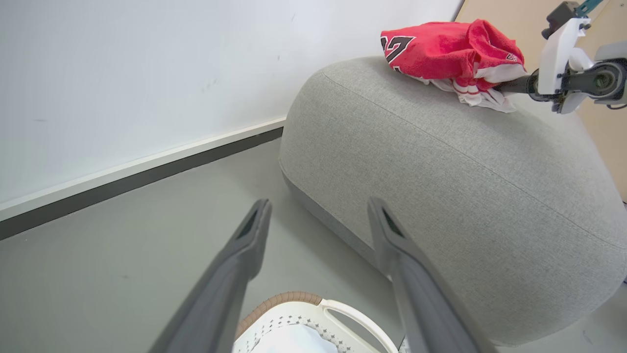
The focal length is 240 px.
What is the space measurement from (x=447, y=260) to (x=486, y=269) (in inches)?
1.81

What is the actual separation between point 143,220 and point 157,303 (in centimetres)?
18.1

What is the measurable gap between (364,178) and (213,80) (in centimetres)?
39.7

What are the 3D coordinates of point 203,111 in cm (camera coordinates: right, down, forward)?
(-25.3, -17.1, 53.9)

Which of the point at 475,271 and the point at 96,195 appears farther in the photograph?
the point at 96,195

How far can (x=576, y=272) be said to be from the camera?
26.0cm

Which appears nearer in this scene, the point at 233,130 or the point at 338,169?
the point at 338,169

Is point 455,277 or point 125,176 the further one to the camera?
point 125,176

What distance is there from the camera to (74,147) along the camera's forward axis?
388mm

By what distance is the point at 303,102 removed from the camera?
42.9 cm

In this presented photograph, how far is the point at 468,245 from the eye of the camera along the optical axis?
308mm

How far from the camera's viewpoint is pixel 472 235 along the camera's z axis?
30.5 cm

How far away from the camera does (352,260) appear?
1.568ft

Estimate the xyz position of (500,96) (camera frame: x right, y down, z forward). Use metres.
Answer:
(0.272, -0.132, 0.341)

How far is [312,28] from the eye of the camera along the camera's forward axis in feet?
2.101

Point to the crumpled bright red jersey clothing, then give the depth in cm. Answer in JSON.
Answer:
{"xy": [441, 46], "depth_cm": 34.7}

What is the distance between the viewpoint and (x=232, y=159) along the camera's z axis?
68.0 centimetres

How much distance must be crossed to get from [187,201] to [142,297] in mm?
212
